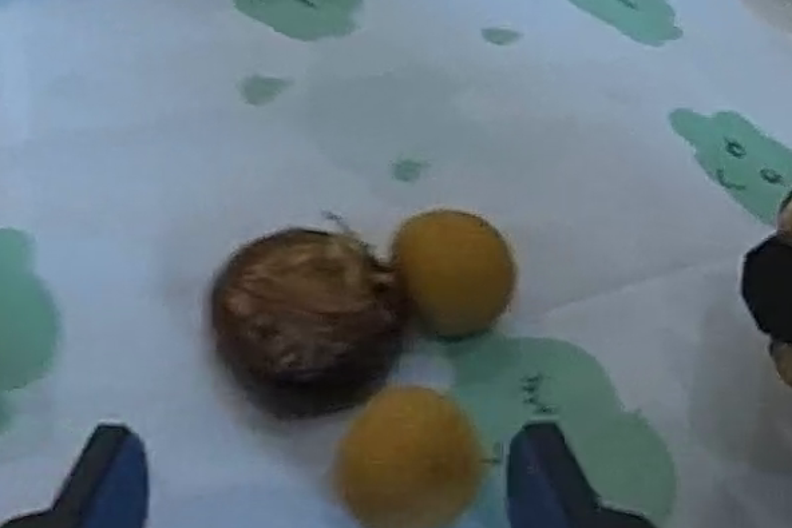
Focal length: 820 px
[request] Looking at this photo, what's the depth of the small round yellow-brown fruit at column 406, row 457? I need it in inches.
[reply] I'd estimate 5.2 inches.
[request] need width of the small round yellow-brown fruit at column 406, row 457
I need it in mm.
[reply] Something like 26 millimetres.
